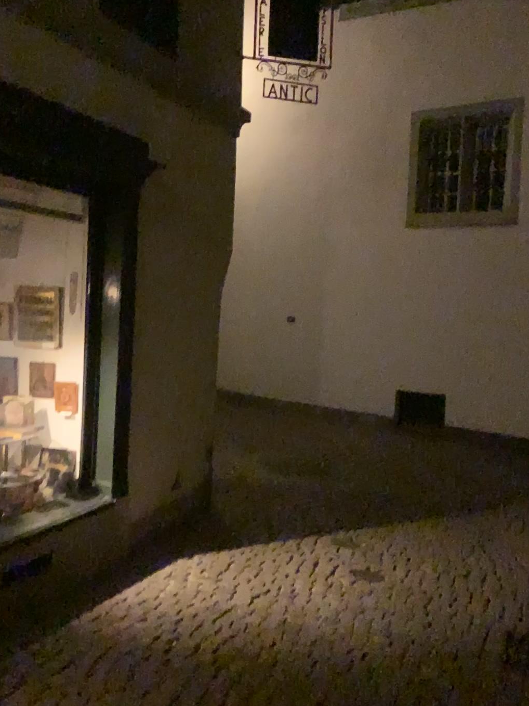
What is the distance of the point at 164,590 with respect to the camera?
4401mm

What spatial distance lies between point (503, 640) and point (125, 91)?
357 cm

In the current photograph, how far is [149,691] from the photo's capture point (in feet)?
11.0

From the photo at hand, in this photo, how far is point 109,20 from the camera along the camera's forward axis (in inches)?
179

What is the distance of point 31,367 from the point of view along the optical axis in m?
4.86

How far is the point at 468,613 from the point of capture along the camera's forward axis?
14.6 ft

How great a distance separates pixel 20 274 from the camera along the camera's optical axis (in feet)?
15.8

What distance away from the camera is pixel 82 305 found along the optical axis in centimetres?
476

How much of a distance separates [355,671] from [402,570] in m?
1.37

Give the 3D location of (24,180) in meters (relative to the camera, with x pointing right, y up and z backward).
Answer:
(-1.20, 0.86, -4.14)

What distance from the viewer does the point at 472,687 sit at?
361 centimetres

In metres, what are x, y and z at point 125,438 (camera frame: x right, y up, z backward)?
(-0.83, -0.51, -4.98)

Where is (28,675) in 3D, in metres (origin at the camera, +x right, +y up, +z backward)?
(-0.95, -1.30, -3.41)

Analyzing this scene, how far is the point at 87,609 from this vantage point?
4130 millimetres
